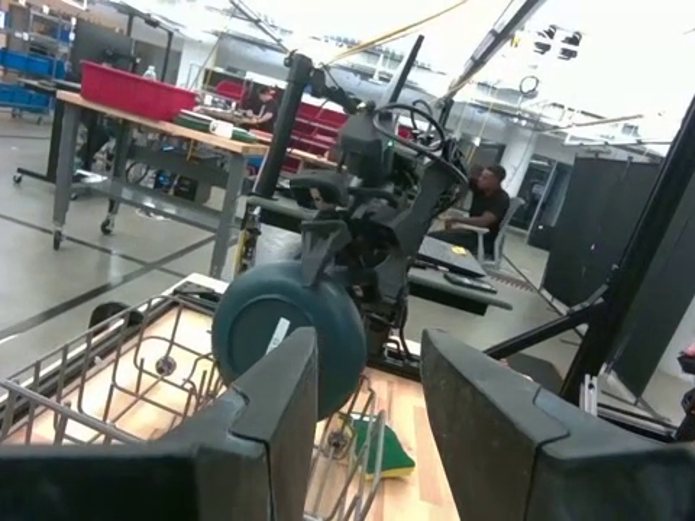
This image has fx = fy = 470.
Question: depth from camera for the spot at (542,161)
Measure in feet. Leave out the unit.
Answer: 15.8

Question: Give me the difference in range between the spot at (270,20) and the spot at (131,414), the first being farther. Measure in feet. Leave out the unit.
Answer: 13.4

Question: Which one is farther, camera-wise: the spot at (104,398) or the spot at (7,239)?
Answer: spot at (7,239)

